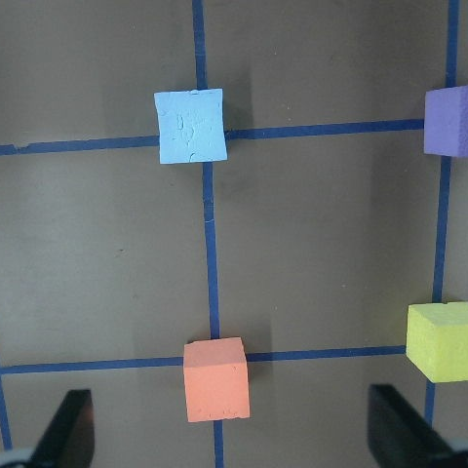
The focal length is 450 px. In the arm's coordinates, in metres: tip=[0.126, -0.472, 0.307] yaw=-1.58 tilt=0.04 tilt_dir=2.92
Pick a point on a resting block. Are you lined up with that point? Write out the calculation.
Resting block: at (452, 338)
Going straight down, the gripper lands at: (209, 243)
Offset right in the picture ≈ 0.225 m
Offset up in the picture ≈ -0.086 m
Picture right, in the arm's axes = (cos(yaw), sin(yaw)) = (cos(-1.58), sin(-1.58)) = (-0.009, -1.000)
Picture up, in the arm's axes = (-sin(yaw), cos(yaw)) = (1.000, -0.009)
Move = offset right × picture right + offset up × picture up = 0.225 × (-0.009, -1.000) + (-0.086) × (1.000, -0.009) = (-0.088, -0.224) m
Target = tip + move = (0.126, -0.472) + (-0.088, -0.224) = (0.038, -0.696) m
Length of the move = √((-0.088)² + (-0.224)²) = 0.241 m
Lined up (within 0.02 m)? 0.241 ≥ 0.02, so no
